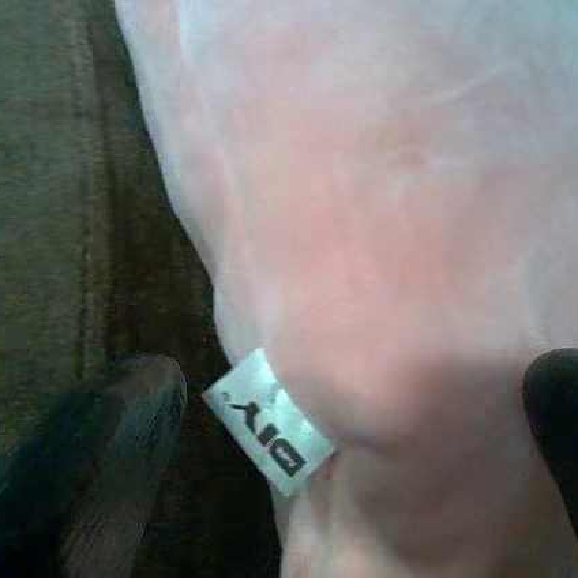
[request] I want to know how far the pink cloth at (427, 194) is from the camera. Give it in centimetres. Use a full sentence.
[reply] In this image, the depth of the pink cloth at (427, 194) is roughly 11.8 cm.
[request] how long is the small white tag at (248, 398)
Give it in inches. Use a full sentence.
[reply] The longest side of the small white tag at (248, 398) is approximately 1.0 in.
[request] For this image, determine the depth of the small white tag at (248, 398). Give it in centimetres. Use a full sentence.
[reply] The distance from the camera to the small white tag at (248, 398) is 11.0 cm.
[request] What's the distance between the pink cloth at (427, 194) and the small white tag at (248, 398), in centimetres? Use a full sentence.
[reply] The small white tag at (248, 398) lies at a distance from the pink cloth at (427, 194) of about 5.7 cm.
